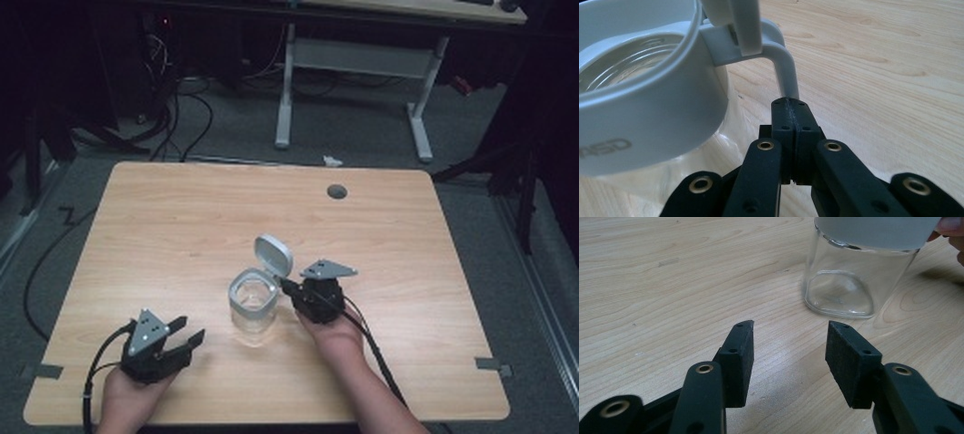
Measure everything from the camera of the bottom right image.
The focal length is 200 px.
Measured from the camera, point (662, 359) is 5.4 inches away.
The vector from point (772, 376) to point (775, 370) has a length of 0.2 inches.
Point (775, 370) appears at a camera distance of 5.5 inches.
The photo places point (670, 299) at a depth of 7.0 inches.
The camera sees point (772, 376) at a depth of 5.4 inches.
The distance from the camera to point (662, 385) comes out to 5.0 inches.
